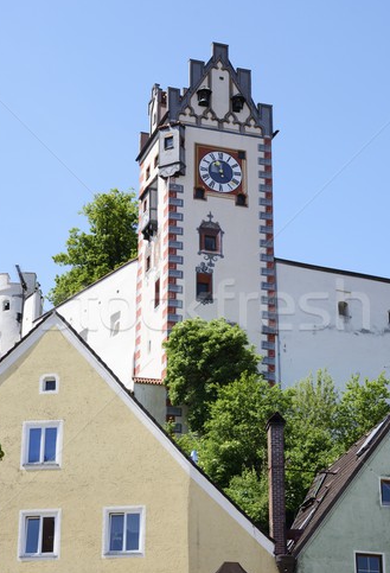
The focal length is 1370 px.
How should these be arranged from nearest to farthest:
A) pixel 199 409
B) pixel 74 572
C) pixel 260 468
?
pixel 74 572 < pixel 260 468 < pixel 199 409

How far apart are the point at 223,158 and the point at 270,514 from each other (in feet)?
138

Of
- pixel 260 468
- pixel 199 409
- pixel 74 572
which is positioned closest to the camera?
pixel 74 572

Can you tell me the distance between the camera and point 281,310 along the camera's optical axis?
76.8m

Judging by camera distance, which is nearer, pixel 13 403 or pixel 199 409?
pixel 13 403

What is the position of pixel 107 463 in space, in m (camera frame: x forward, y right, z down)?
(38.42, -2.47, 4.97)

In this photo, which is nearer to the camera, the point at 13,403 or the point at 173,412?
the point at 13,403

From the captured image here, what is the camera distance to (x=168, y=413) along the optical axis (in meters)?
71.1

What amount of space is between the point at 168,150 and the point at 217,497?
138ft

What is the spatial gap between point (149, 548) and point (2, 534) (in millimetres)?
4086

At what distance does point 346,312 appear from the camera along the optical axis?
260 feet

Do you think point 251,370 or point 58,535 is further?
point 251,370

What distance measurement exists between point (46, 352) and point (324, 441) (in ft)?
69.6

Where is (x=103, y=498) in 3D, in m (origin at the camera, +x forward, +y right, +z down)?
(37.94, -2.54, 5.90)

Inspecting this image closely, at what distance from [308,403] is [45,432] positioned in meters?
30.7

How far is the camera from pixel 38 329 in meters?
40.3

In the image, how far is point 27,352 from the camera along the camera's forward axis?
40.1m

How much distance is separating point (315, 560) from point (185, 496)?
4.02 m

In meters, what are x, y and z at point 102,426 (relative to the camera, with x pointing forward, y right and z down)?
(38.94, -2.64, 3.99)

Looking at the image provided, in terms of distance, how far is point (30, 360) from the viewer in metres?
40.0

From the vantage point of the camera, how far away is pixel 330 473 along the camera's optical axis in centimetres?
4258

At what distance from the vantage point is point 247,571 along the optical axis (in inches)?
1461

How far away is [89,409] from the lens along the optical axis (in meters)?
39.2
